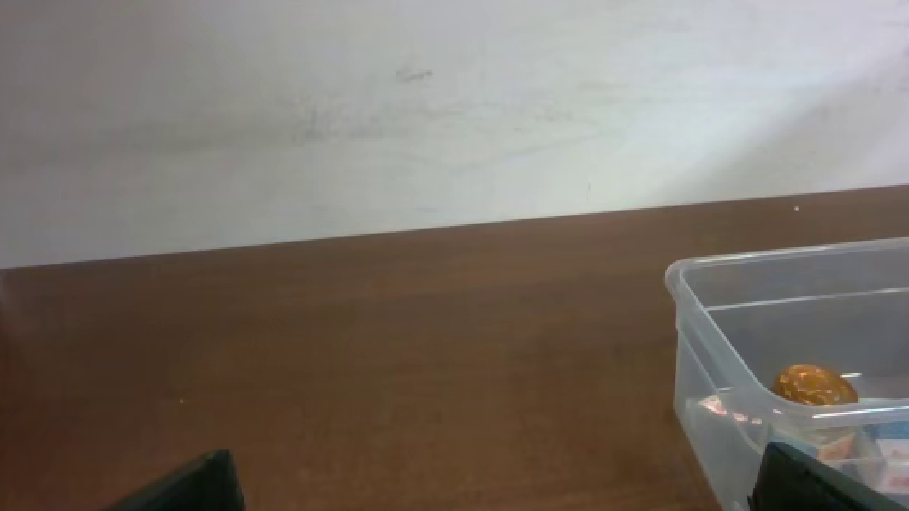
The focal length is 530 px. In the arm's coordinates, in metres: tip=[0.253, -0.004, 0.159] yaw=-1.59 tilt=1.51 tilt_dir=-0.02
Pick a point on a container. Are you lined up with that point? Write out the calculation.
Container: pixel (896, 312)
Where the gripper would land, going straight down: below the picture
Gap right in the picture ≈ 0.242 m
Gap up in the picture ≈ 0.215 m
Picture right, in the arm's axes = (cos(yaw), sin(yaw)) = (cos(-1.59), sin(-1.59)) = (-0.019, -1.000)
Picture up, in the arm's axes = (-sin(yaw), cos(yaw)) = (1.000, -0.019)
Move = gap right × picture right + gap up × picture up = 0.242 × (-0.019, -1.000) + 0.215 × (1.000, -0.019) = (0.210, -0.246) m
Target = tip + move = (0.253, -0.004) + (0.210, -0.246) = (0.463, -0.250) m
Distance to move = √(0.210² + (-0.246)²) = 0.323 m
Lined up (within 0.02 m)? 0.323 ≥ 0.02, so no
